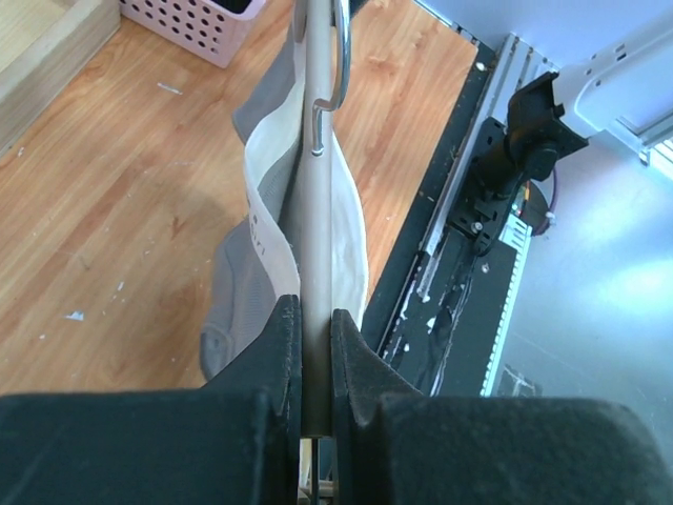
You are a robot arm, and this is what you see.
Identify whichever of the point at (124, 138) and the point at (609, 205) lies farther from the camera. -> the point at (609, 205)
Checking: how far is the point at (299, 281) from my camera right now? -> 14 centimeters
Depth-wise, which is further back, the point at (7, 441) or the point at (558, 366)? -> the point at (558, 366)
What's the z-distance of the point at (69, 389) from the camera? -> 35 centimeters
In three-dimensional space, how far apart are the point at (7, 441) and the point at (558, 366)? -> 60 centimeters
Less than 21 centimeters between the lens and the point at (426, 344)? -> nope
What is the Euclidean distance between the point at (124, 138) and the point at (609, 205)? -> 67 centimeters
